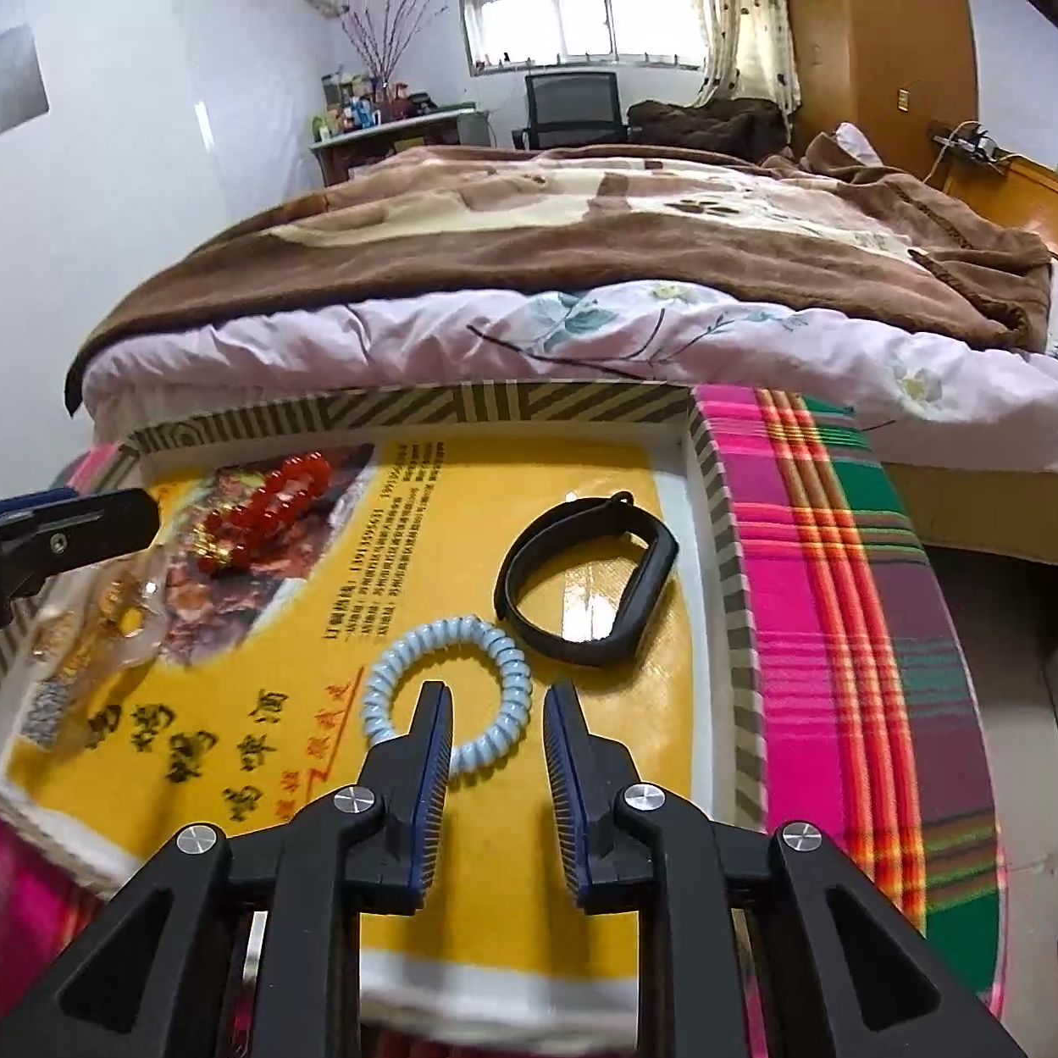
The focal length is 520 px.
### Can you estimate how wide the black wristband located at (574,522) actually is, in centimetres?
5.2 centimetres.

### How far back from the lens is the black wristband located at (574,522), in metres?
0.184 metres.

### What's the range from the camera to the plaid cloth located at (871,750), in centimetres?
13.0 centimetres.

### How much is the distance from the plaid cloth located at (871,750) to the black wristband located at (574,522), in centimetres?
13.3 centimetres.

